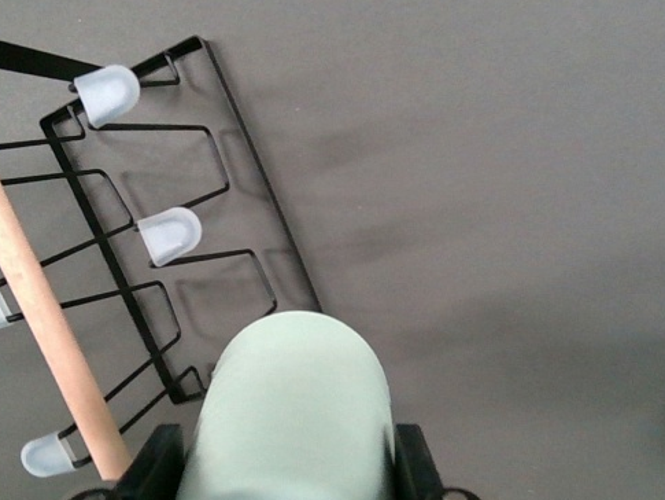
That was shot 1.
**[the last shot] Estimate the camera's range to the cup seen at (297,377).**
In camera coordinates, the cup seen at (297,377) has a depth of 15.4 centimetres.

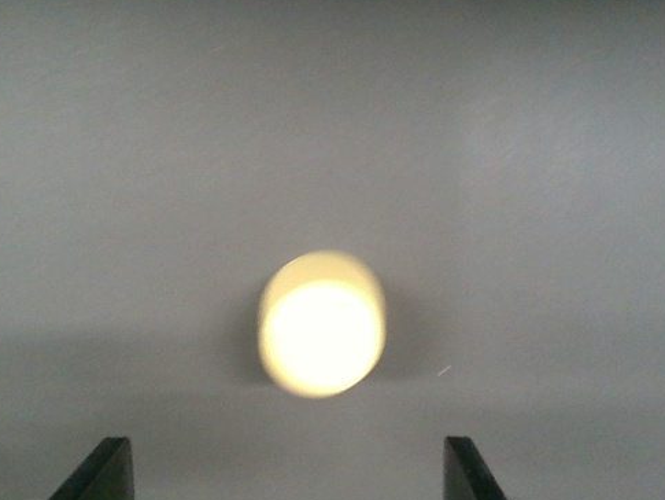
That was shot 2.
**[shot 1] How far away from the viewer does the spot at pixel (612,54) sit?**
The range from the camera to the spot at pixel (612,54) is 33.6 centimetres.

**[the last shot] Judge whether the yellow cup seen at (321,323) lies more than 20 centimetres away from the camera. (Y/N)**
Y

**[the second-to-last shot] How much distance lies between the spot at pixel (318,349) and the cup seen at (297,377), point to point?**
The spot at pixel (318,349) and the cup seen at (297,377) sit about 1.9 centimetres from each other.

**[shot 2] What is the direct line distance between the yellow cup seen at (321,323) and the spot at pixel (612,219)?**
In the real scene, the yellow cup seen at (321,323) and the spot at pixel (612,219) are separated by 21.5 centimetres, point to point.

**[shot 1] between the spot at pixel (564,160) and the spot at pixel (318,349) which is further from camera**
Of the spot at pixel (564,160) and the spot at pixel (318,349), the more distant from the viewpoint is the spot at pixel (564,160).

